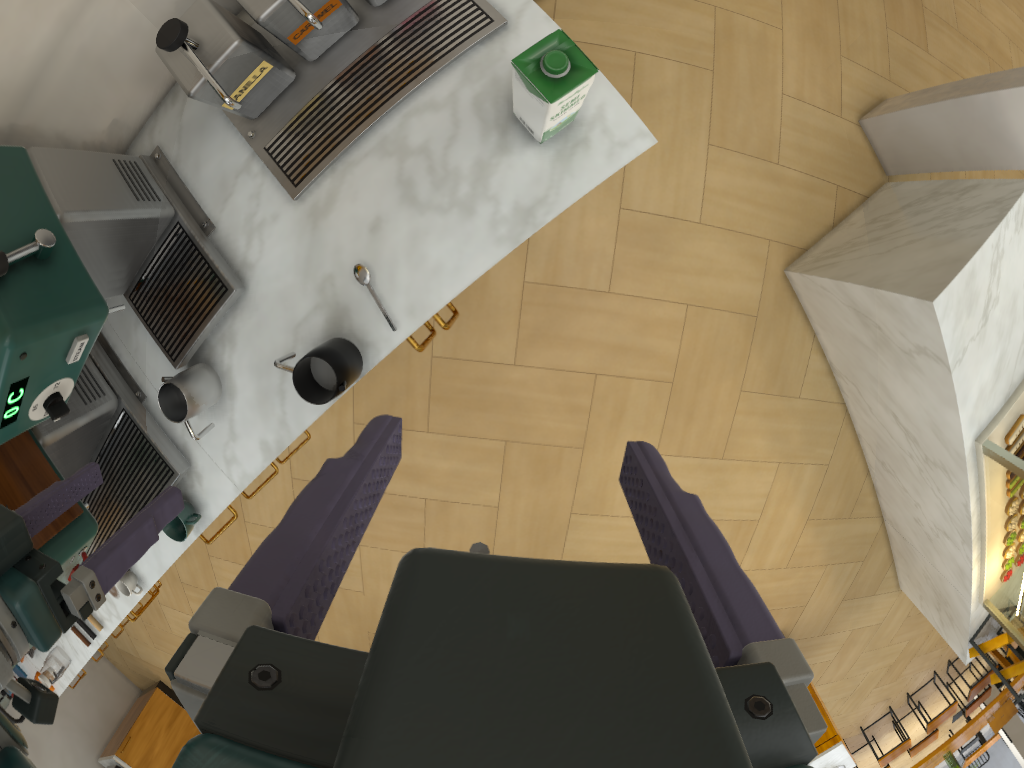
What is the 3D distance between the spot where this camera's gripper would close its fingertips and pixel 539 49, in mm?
447

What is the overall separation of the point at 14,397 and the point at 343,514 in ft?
1.82

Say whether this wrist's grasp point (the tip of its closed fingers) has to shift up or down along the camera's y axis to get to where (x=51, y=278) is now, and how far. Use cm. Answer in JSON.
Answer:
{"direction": "up", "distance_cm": 14.2}

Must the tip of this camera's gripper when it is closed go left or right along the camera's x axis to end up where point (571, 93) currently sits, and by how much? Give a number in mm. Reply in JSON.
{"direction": "right", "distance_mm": 64}

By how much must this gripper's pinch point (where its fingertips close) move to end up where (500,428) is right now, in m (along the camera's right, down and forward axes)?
(-0.044, 0.143, 1.580)

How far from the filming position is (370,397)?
67.55 inches

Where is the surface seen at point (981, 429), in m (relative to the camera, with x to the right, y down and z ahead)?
(1.436, 0.139, 0.904)

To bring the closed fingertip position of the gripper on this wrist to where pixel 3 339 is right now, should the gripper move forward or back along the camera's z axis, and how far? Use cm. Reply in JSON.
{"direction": "forward", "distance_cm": 8.6}

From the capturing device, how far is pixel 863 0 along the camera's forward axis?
113.5cm

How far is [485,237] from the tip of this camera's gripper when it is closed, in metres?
0.57

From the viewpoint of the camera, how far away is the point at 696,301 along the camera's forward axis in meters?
1.59

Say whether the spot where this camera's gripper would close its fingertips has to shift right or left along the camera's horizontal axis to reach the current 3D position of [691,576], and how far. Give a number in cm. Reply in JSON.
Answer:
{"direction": "right", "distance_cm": 4.0}

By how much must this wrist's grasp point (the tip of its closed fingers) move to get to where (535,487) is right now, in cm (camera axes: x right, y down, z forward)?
(9.3, 38.8, 165.6)

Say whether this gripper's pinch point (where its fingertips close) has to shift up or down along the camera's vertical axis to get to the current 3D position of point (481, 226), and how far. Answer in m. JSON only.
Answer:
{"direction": "up", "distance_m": 0.261}

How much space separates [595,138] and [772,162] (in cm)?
124.6

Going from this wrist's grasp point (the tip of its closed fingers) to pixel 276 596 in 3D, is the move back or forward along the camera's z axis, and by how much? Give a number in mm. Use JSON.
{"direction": "back", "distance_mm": 95}

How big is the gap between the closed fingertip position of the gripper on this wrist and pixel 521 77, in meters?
0.44

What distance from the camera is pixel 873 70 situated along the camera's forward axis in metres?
1.25

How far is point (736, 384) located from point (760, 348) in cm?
17.2

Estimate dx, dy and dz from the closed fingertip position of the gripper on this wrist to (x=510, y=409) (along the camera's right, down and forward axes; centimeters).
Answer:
(-0.6, 7.0, 155.6)
